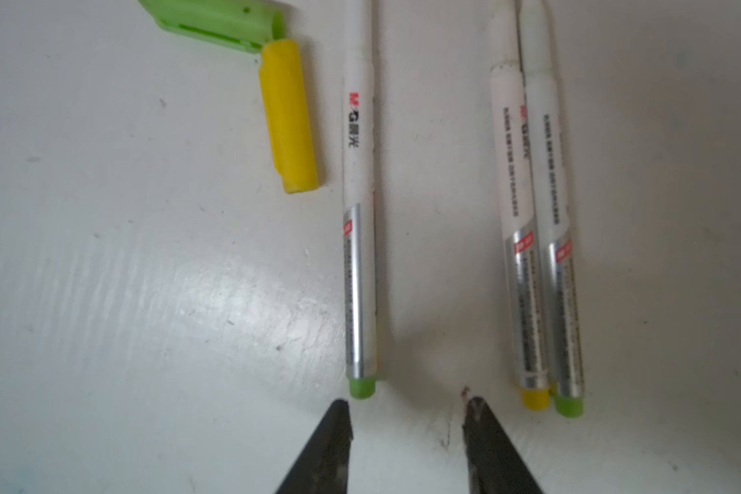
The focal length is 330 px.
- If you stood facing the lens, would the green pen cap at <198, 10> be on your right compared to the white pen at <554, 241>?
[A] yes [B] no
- [A] yes
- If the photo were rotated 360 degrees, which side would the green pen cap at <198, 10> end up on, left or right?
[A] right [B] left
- [B] left
